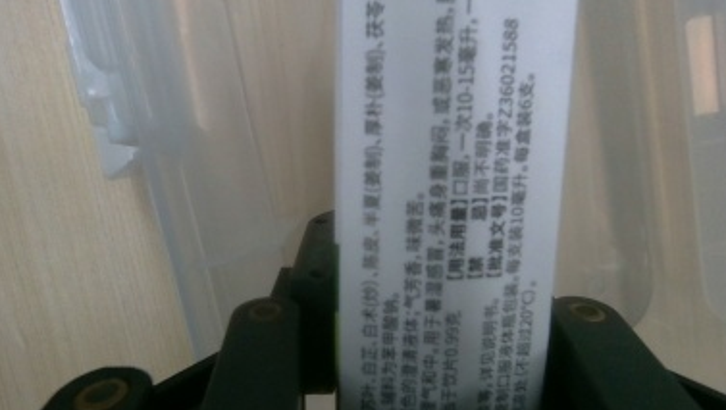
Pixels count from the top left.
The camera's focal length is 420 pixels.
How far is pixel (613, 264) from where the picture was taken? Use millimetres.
212 millimetres.
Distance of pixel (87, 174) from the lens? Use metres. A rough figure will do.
0.19 metres.
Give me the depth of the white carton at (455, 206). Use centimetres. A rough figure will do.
6 centimetres.
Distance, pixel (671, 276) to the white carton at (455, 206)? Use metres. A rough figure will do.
0.22 metres.
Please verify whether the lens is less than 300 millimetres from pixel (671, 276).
Yep.
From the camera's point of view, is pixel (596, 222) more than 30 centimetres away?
Nope.
